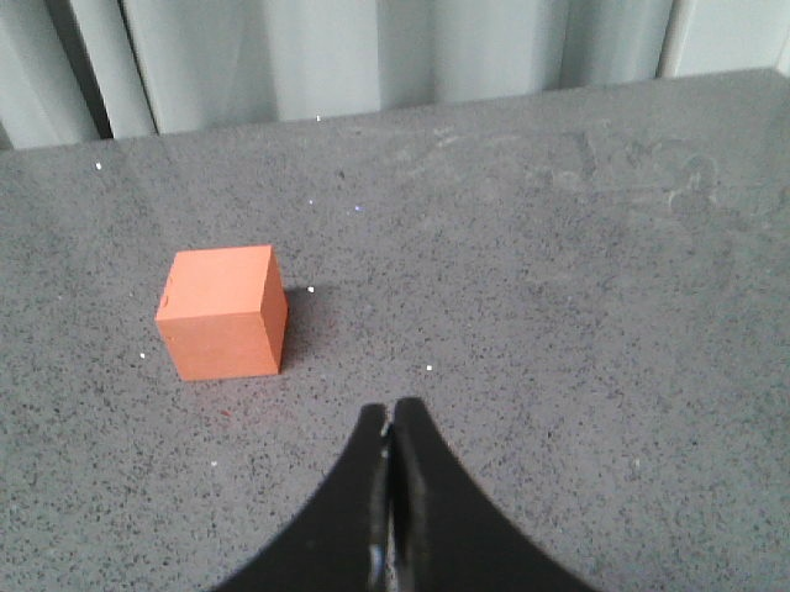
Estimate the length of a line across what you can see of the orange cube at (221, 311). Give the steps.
True span ~ 8.1 cm
Edge pixels: (217, 250), (226, 378)
Apparent span = sqrt((226 - 217)**2 + (378 - 250)**2) = 128 px
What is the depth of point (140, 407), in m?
0.38
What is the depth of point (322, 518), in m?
0.07
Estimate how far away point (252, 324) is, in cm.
35.3
